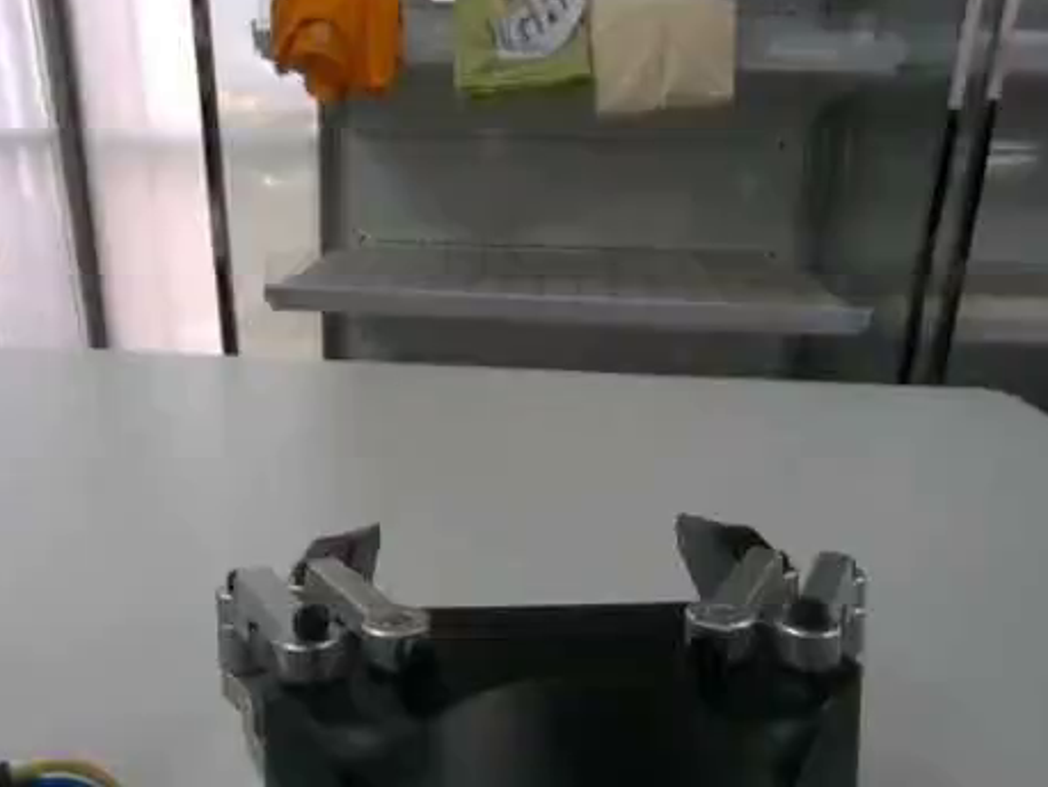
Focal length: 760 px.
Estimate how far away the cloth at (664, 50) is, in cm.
100.6
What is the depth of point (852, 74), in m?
1.03
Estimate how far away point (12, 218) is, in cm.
182.0
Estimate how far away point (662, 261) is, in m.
1.35
